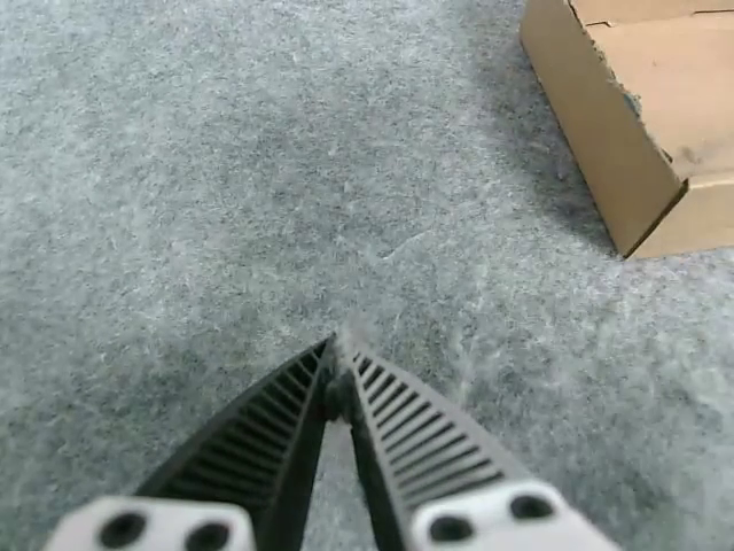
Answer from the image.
Compute the depth of the box at (624, 125) in camera coordinates. In m, please.
~0.198 m

Which is further into the scene, the spot at pixel (595, 146) or the spot at pixel (466, 393)?
The spot at pixel (595, 146)

Find the depth of the spot at pixel (250, 215). In m, please.
~0.227 m

